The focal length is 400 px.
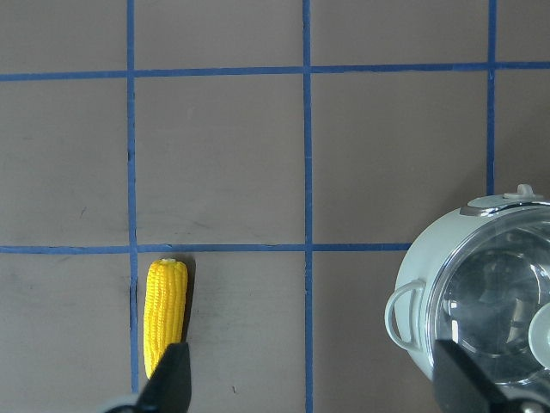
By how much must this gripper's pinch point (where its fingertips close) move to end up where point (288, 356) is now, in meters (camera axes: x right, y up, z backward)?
(0.001, -0.148, -0.383)

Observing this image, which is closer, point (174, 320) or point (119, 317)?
point (174, 320)

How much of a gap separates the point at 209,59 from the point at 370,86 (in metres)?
0.221

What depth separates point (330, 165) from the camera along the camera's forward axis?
0.537 metres

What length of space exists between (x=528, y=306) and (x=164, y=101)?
533 millimetres

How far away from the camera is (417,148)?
1.744 ft

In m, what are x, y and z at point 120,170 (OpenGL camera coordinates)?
(-0.218, 0.048, -0.548)

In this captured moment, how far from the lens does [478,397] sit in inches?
4.40

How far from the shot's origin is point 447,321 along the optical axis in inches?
17.88

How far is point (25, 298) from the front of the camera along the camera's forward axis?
1.827 ft

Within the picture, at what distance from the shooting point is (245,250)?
54.4cm

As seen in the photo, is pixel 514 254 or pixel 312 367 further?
pixel 312 367

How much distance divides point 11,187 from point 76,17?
0.252 m

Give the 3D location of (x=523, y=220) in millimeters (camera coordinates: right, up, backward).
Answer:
(255, -16, -412)

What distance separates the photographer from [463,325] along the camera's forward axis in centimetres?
48.2

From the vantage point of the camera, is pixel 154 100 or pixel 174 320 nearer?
pixel 174 320

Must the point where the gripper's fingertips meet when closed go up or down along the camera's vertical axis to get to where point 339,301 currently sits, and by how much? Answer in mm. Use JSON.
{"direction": "down", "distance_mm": 71}

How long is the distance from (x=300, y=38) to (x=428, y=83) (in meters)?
0.181

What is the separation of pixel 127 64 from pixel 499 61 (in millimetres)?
501

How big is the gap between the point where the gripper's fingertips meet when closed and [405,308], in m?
0.342

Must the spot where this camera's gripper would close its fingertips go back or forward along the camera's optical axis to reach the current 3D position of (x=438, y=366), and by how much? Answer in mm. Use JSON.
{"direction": "back", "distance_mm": 21}

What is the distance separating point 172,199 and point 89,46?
239 millimetres

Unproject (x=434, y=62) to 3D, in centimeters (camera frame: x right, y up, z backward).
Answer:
(20.7, 19.1, -52.8)

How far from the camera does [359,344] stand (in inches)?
21.23

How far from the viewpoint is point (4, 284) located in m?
0.557
